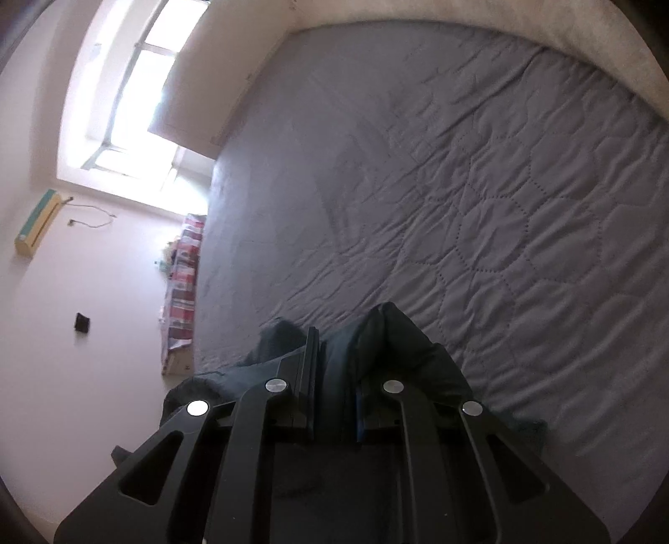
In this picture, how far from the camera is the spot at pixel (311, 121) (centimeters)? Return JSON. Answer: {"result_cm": 41.9}
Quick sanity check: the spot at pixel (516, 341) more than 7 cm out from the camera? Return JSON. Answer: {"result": true}
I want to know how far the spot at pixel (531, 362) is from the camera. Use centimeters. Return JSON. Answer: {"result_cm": 11.0}
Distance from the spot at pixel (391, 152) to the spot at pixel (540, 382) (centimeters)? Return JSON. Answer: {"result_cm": 23.3}
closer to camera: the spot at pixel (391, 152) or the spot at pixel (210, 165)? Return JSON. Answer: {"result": "spot at pixel (391, 152)"}
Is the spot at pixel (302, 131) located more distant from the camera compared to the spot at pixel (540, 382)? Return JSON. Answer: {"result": true}
